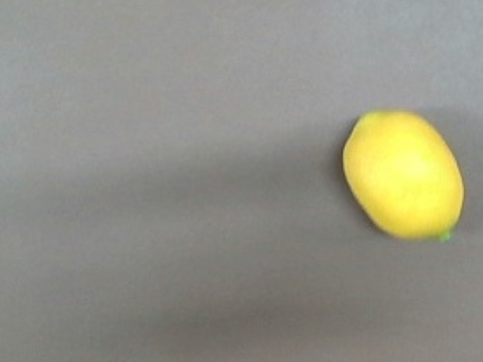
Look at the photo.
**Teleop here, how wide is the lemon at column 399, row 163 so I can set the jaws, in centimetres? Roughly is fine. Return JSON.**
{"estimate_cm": 7}

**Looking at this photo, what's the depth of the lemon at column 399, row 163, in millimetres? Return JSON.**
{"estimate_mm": 399}

